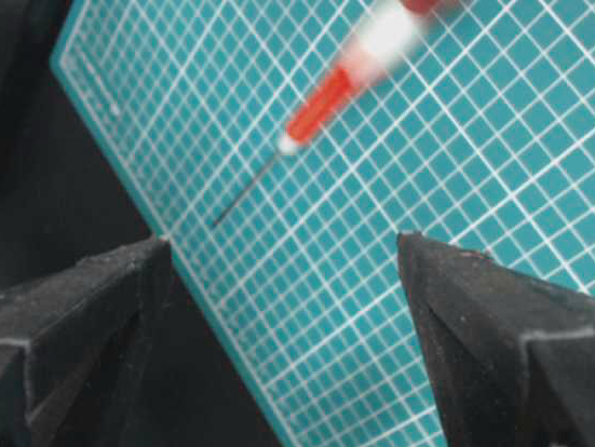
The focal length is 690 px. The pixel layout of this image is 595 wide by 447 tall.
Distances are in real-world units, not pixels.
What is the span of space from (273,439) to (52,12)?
0.897 feet

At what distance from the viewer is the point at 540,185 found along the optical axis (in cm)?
23.5

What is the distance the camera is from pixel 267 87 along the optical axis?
1.008 ft

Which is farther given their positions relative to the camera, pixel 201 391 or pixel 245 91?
pixel 201 391

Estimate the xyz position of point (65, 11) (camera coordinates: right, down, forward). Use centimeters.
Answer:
(-13.6, -12.4, 40.0)

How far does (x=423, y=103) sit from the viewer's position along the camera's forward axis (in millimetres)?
257

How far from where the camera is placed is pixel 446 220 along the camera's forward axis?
26.3cm

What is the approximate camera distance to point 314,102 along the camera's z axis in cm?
27.1

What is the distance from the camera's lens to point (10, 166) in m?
0.487

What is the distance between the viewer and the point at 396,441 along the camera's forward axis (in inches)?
12.06

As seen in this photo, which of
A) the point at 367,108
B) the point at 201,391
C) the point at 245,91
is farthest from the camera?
the point at 201,391

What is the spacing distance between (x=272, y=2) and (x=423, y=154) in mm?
95

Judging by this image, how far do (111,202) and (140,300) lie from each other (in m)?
0.288

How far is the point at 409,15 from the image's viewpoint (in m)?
0.234

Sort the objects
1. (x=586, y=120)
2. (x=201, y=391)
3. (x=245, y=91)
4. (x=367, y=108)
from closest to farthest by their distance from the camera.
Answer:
(x=586, y=120) → (x=367, y=108) → (x=245, y=91) → (x=201, y=391)

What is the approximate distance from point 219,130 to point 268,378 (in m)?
0.129

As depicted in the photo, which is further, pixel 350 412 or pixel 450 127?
pixel 350 412

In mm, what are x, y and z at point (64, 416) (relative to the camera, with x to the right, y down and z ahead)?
(-41, 34, 120)

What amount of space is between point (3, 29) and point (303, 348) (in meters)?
0.263

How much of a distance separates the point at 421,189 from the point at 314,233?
0.200 feet

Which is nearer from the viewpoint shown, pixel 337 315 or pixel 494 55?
pixel 494 55

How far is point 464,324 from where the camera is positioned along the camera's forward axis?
0.108 m

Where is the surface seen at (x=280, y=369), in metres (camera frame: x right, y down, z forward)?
(-0.009, 0.074, 0.347)
